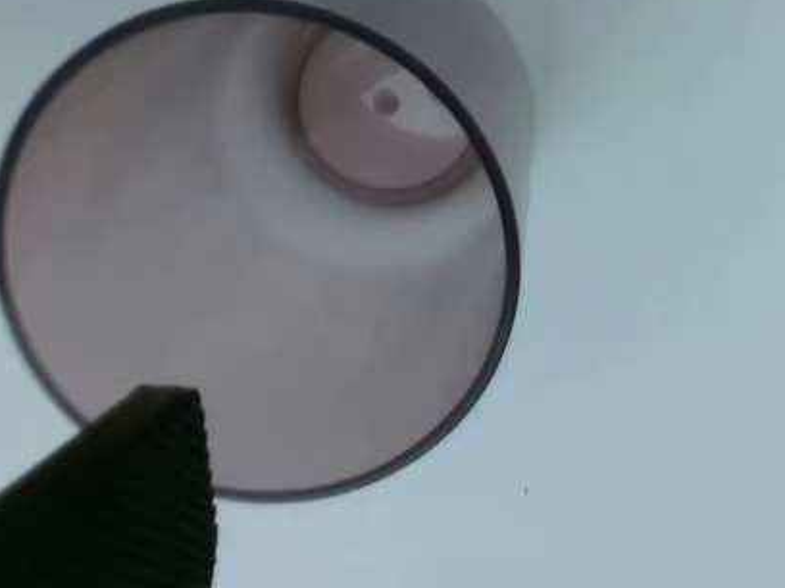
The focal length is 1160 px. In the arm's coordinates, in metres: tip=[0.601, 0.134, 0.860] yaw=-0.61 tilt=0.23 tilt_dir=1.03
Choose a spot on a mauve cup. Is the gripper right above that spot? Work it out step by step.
Mauve cup: pixel (260, 202)
Where the gripper would land: (578, 192)
Gap right in the image ≈ -0.060 m
Gap up in the image ≈ 0.001 m
Image right, in the arm's axes = (cos(yaw), sin(yaw)) = (cos(-0.61), sin(-0.61)) = (0.820, -0.573)
Image up, in the arm's axes = (-sin(yaw), cos(yaw)) = (0.573, 0.820)
Move = gap right * image right + gap up * image up = -0.060 * (0.820, -0.573) + 0.001 * (0.573, 0.820) = (-0.049, 0.035) m
New position = tip + move = (0.601, 0.134) + (-0.049, 0.035) = (0.552, 0.169) m
Distance to move = sqrt((-0.049)^2 + 0.035^2) = 0.060 m
Lined up (within 0.02 m)? 0.060 >= 0.02, so no
